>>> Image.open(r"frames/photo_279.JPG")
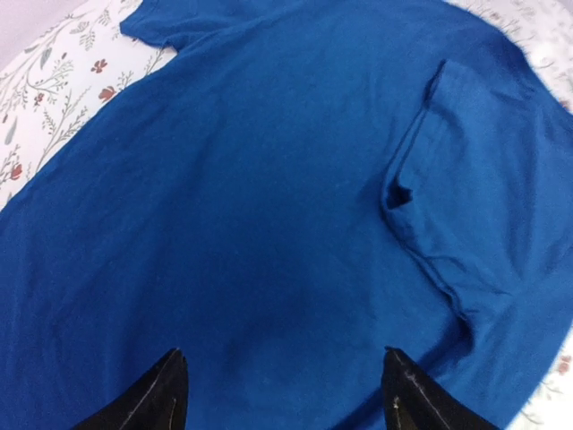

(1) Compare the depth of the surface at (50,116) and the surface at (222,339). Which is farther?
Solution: surface at (50,116)
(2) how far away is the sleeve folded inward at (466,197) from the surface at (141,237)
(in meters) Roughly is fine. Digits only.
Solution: 0.21
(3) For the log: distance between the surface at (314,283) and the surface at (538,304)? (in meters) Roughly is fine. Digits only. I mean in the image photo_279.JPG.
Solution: 0.16
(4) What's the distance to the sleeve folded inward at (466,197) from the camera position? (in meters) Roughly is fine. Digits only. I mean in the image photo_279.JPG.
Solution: 0.18
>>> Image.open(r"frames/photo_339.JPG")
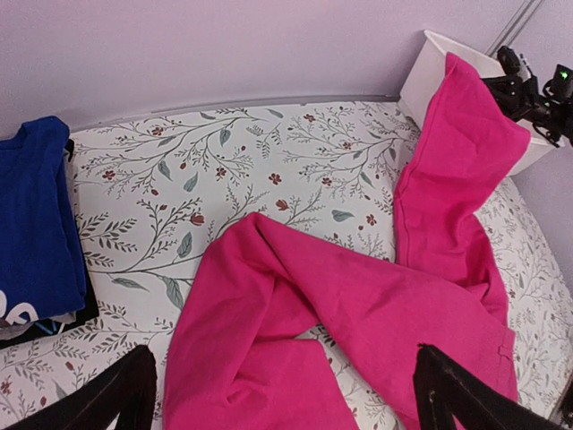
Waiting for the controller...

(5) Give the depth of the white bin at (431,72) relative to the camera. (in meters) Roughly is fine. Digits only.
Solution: 0.47
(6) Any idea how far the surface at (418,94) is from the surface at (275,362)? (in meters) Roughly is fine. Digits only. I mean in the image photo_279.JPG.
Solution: 0.20
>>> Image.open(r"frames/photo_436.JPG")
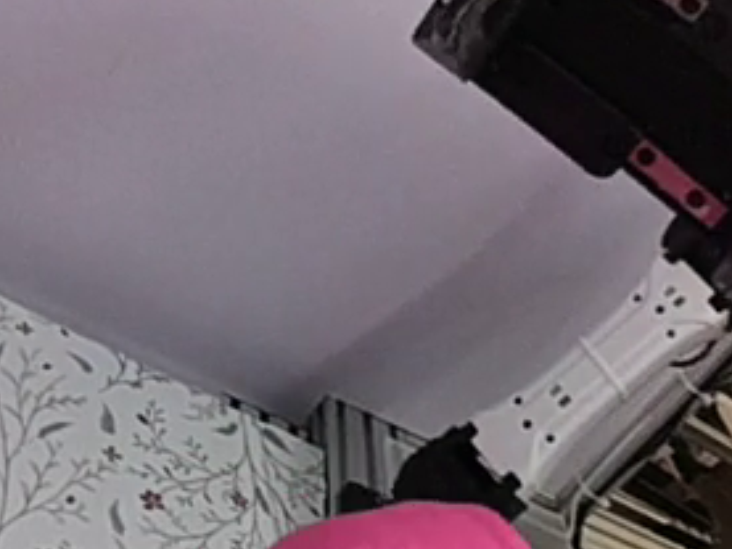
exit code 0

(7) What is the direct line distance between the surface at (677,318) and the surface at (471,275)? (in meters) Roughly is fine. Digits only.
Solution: 0.23
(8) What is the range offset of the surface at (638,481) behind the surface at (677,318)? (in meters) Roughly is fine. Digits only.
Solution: 0.50
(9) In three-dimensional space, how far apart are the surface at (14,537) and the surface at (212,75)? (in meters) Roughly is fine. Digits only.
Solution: 0.37
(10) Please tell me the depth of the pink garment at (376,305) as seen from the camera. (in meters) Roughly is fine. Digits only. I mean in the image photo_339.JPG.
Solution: 0.29
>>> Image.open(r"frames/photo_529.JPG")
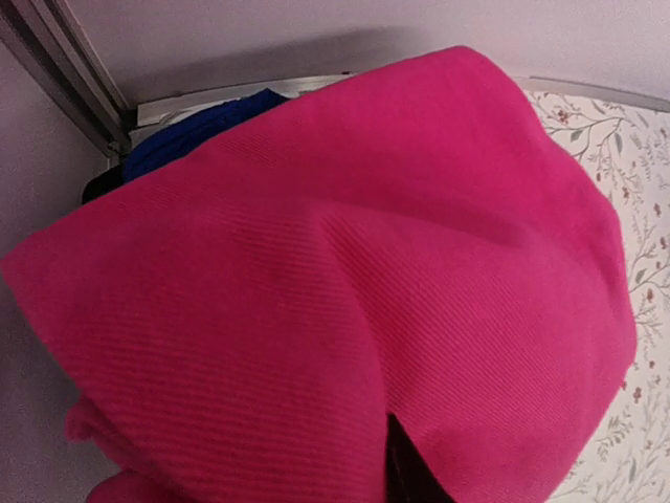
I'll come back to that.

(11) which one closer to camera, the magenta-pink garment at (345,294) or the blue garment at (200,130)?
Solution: magenta-pink garment
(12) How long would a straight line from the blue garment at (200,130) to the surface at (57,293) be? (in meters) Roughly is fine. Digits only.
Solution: 0.11
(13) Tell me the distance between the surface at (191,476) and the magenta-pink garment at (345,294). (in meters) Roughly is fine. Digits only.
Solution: 0.05
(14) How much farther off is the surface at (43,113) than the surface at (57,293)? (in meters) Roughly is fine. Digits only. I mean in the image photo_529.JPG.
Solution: 0.09
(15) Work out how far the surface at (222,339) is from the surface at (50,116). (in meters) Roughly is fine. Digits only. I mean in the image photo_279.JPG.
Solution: 0.23
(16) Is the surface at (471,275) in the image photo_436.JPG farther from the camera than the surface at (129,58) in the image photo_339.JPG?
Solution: Yep
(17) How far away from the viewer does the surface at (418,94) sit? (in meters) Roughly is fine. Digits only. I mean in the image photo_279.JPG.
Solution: 0.20
